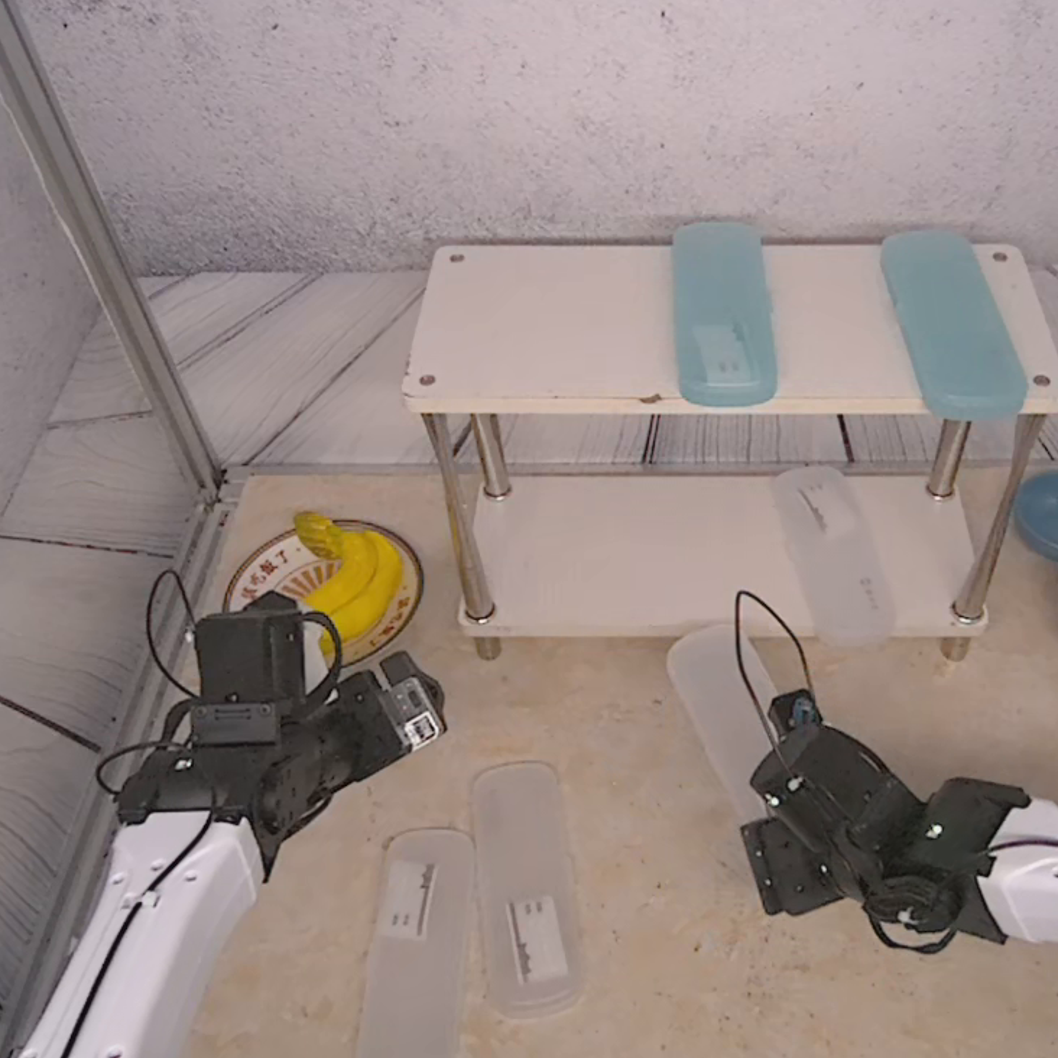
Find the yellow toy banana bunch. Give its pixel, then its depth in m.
(359, 583), 1.065 m
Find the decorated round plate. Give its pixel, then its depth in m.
(279, 562), 1.145 m
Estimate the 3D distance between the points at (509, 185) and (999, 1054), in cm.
84.9
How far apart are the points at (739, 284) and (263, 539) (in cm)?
59.2
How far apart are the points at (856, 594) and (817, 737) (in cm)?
37.8
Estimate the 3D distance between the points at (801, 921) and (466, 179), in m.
0.723
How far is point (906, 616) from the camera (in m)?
1.023
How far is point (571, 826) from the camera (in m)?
0.956
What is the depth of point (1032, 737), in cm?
102.0
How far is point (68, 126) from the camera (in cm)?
95.8
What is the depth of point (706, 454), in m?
1.262
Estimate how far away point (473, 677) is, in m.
1.070
